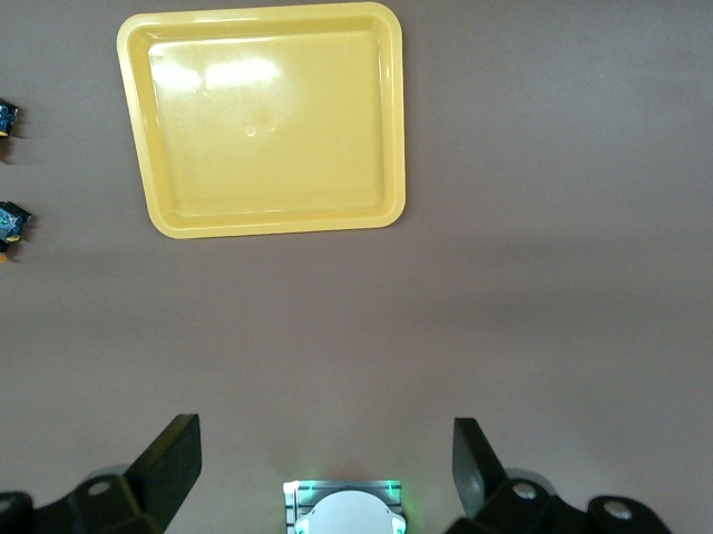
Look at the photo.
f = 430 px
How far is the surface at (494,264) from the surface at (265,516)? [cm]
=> 57.4
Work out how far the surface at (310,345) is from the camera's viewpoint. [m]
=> 0.646
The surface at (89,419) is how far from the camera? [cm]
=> 67.6
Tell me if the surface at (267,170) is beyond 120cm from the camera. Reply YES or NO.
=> NO
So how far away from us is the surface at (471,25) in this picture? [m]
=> 0.526
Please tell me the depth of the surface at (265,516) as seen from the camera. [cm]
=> 73.8
